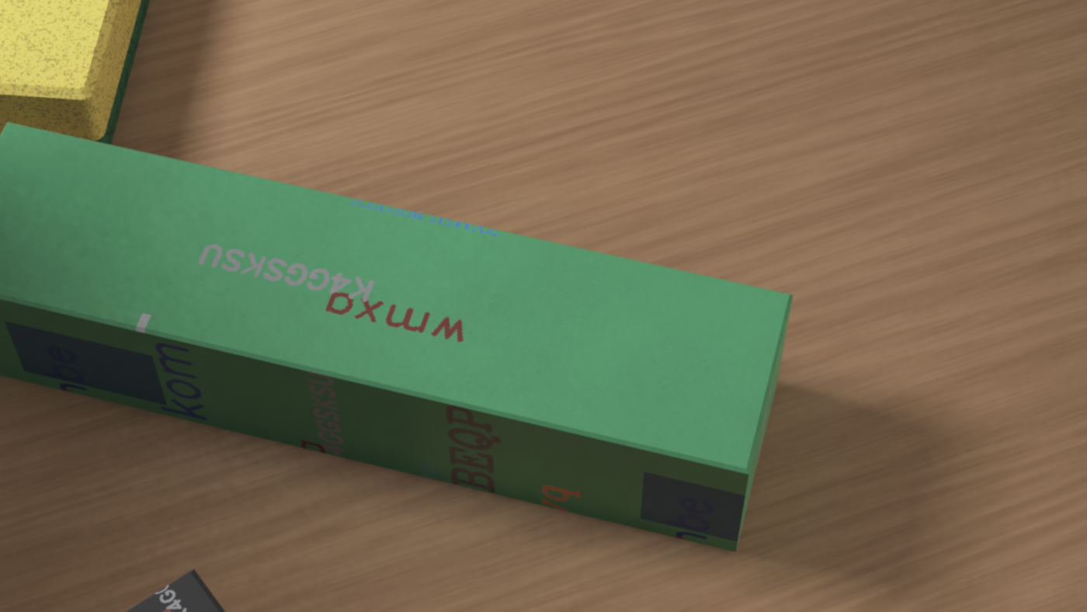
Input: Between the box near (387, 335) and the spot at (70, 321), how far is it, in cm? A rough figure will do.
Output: 7 cm
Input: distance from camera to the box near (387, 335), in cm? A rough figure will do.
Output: 46 cm
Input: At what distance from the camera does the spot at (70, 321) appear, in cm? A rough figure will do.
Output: 46 cm
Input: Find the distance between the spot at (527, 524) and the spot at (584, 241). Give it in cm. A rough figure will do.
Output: 8 cm
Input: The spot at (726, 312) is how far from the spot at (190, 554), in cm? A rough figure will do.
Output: 14 cm
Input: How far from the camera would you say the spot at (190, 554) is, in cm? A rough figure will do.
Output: 47 cm
